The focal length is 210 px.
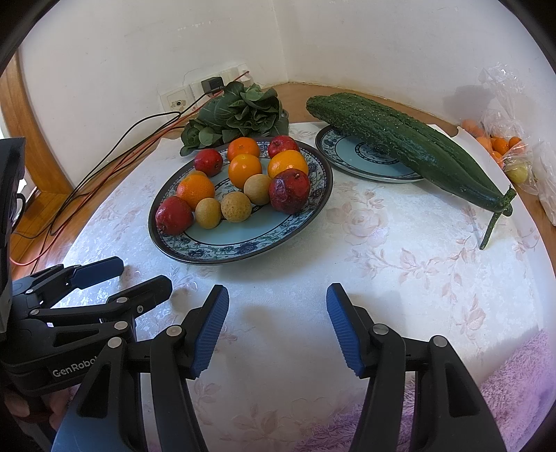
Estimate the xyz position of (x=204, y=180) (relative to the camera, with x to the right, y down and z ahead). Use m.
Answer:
(-0.066, -0.047, 0.176)

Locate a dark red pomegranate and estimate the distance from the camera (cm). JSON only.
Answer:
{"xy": [289, 191], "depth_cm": 14.8}

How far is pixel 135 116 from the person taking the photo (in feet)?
1.316

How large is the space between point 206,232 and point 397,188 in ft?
0.580

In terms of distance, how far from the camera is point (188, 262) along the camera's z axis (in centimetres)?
13.6

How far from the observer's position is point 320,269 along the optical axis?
13.8cm

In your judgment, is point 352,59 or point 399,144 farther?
point 352,59

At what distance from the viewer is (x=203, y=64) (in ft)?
1.391

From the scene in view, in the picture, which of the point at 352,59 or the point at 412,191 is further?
the point at 352,59

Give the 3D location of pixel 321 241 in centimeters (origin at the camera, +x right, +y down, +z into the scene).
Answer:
(3.1, 0.5, 15.3)

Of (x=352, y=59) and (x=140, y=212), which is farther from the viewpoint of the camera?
(x=352, y=59)

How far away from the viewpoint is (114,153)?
1.362ft

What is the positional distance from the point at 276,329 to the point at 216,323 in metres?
0.040

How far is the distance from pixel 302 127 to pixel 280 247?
0.230 metres

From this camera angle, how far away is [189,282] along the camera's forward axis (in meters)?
0.146

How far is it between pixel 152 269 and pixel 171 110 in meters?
0.499

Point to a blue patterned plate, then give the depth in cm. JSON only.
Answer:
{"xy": [243, 243], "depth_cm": 15.4}

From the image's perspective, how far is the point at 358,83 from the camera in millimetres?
424

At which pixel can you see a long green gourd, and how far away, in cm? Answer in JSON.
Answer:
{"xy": [410, 146], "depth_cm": 14.7}

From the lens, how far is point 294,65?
20.95 inches
